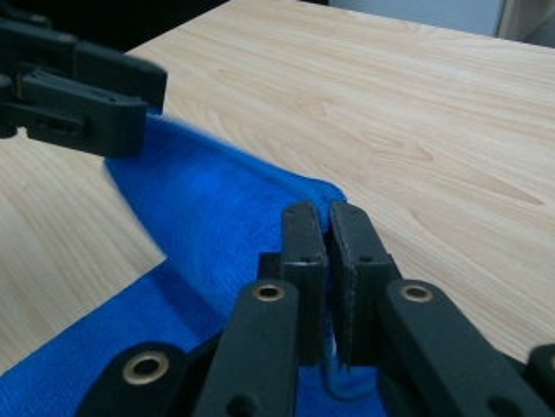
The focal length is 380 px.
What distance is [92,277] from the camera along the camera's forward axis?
0.24 meters

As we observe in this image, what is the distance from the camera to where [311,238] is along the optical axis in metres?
0.09

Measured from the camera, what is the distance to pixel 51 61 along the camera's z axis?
16.8 centimetres

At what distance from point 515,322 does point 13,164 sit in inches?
16.28

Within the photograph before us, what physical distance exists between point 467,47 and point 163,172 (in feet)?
1.07

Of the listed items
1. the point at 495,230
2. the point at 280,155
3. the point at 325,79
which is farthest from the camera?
the point at 325,79

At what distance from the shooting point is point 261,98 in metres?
0.36

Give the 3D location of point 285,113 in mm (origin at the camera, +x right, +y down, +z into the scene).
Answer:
(7, -83, 331)

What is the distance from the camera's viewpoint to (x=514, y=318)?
0.18 m

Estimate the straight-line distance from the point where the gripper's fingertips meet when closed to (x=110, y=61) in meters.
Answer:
0.12

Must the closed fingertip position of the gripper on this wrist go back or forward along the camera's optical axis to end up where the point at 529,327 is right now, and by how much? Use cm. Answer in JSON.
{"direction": "forward", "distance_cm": 6.1}

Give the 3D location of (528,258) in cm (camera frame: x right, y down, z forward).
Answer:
(13.5, 2.7, 19.7)

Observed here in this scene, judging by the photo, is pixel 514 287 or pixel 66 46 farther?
pixel 514 287

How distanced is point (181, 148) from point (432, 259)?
14.6cm

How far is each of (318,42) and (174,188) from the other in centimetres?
31.7

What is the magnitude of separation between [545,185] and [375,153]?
0.357ft

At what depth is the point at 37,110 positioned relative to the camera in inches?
5.24

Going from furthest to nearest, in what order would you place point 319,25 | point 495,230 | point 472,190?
point 319,25, point 472,190, point 495,230

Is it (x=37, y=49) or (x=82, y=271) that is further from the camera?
(x=82, y=271)

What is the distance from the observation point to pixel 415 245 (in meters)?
0.22

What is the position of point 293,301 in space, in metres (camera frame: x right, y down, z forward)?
(0.003, 0.017, 0.067)

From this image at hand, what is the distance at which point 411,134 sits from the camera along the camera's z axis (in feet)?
0.93

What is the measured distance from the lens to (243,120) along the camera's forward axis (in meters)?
0.34

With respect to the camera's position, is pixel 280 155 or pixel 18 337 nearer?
pixel 18 337

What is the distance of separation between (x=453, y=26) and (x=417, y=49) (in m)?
1.23

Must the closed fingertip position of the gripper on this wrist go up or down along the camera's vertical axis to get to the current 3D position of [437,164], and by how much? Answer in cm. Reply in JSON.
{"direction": "up", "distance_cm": 3.7}

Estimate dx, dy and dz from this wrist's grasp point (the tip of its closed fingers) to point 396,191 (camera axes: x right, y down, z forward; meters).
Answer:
(0.066, -0.017, 0.135)
